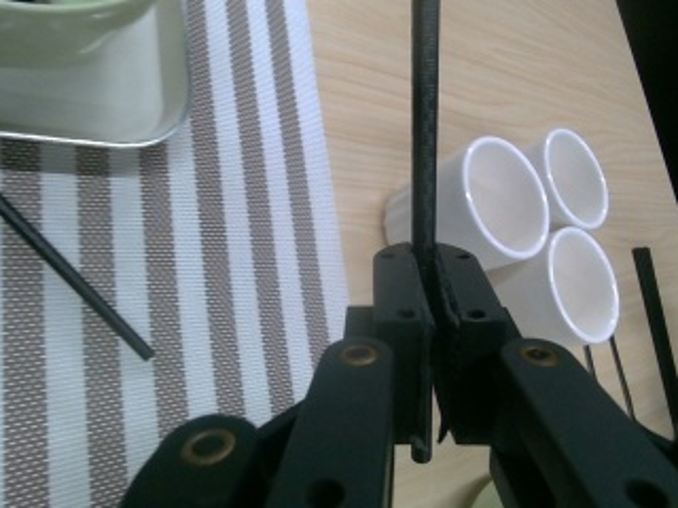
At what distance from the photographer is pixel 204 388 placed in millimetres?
192

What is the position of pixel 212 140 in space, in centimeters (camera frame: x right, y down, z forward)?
(-5.9, -5.3, 22.1)

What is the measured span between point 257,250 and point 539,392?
0.173 m

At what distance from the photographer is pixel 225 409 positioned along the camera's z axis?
19.4cm

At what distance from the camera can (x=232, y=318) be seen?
205mm

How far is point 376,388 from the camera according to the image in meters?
0.062

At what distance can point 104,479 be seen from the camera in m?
0.168

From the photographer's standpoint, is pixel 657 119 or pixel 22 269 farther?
pixel 657 119

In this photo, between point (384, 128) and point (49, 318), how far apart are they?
198 mm

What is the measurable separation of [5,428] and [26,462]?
0.013 meters

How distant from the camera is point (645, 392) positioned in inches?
14.36

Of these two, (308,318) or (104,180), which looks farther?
(308,318)

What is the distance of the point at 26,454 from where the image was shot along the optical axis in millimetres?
160

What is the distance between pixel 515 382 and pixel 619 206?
0.440m

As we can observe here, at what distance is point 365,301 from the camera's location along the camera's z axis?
0.243 meters

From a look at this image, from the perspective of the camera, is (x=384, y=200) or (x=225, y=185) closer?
(x=225, y=185)

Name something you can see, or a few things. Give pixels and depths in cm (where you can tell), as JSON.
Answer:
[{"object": "green bowl", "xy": [41, 37], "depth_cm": 14.2}, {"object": "thin black chopstick", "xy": [420, 128]}]

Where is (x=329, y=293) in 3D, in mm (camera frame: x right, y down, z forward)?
(-4, 20, 233)
